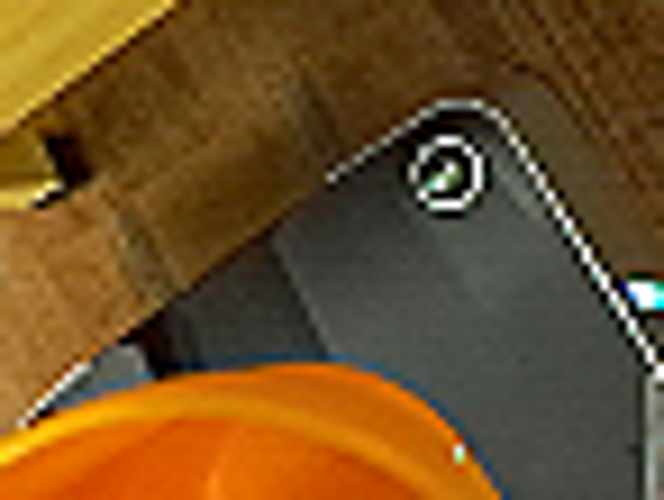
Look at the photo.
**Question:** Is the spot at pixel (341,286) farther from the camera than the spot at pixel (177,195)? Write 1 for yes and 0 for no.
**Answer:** 0

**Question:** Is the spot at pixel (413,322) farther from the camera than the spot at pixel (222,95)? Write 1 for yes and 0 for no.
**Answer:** 0

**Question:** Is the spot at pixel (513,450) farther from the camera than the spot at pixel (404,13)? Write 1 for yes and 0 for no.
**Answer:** 0

